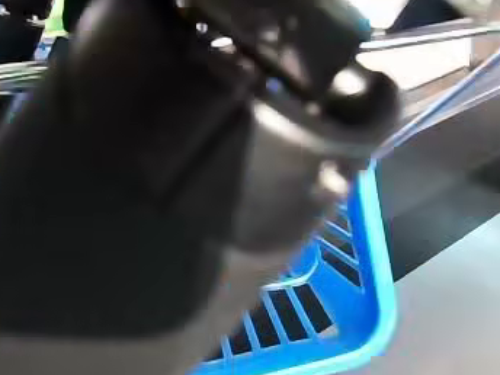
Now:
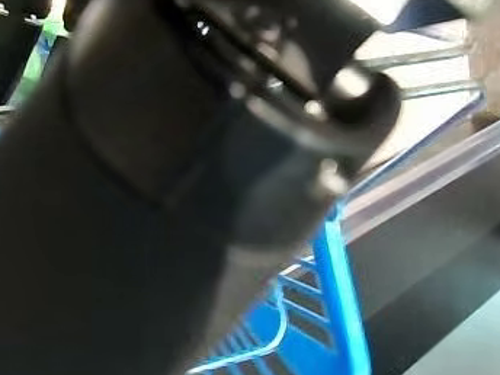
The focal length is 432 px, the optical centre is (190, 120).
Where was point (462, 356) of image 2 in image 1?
[430, 288]
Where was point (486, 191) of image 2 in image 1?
[471, 135]
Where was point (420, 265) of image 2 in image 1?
[399, 200]
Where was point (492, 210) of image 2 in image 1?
[475, 154]
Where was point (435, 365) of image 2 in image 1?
[403, 294]
